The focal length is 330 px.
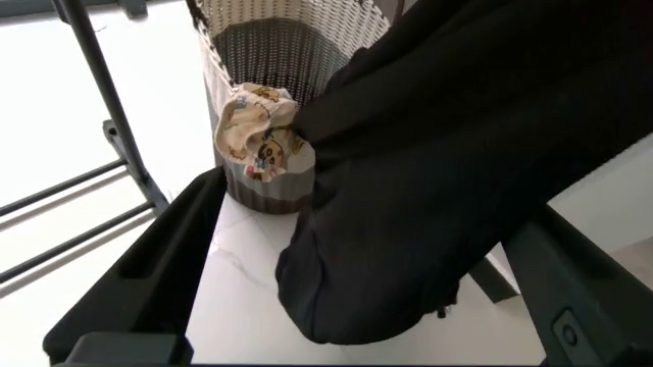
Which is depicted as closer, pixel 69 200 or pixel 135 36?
pixel 69 200

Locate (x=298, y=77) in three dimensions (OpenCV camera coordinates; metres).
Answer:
(-0.064, -0.297, 0.919)

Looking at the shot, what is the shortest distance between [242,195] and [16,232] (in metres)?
0.455

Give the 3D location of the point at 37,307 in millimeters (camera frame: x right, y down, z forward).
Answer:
(-533, 229, 627)

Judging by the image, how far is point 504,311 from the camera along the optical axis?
2.878 ft

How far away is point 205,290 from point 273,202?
0.780 feet

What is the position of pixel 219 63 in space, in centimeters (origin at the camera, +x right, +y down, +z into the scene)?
(-14.6, -17.5, 47.7)

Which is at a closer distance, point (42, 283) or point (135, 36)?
point (42, 283)

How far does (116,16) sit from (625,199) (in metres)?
1.408

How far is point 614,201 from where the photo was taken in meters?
0.592

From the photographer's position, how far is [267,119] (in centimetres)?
39.5

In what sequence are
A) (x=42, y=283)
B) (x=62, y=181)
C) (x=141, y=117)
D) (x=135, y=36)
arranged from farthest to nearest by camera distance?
(x=135, y=36) → (x=141, y=117) → (x=62, y=181) → (x=42, y=283)

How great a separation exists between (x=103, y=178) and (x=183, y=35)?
1.920 feet

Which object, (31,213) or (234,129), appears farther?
(31,213)

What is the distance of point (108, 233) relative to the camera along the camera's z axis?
0.726 m

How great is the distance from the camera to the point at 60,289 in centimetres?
65.1

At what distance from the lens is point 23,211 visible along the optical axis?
70.7 cm

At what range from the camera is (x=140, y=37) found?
105.3cm

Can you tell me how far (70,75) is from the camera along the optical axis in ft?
2.996

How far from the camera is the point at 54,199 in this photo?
735mm

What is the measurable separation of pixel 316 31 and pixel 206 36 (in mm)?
383

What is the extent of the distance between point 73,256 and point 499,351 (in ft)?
3.263

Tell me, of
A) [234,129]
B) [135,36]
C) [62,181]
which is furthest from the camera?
[135,36]
